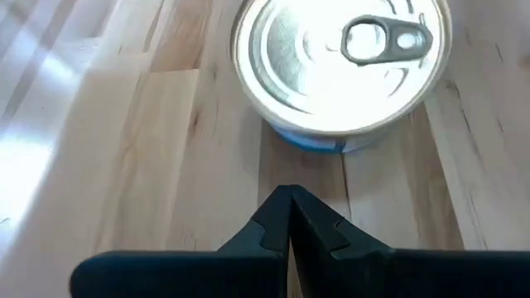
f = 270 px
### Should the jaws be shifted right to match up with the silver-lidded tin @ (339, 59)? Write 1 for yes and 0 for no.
1

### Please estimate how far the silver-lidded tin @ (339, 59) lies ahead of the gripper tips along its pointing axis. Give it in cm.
Approx. 1.2 cm.

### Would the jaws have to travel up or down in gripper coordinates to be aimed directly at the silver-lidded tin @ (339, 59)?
Up.

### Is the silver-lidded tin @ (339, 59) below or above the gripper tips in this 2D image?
Above.

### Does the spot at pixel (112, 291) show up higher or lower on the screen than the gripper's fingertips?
Lower.

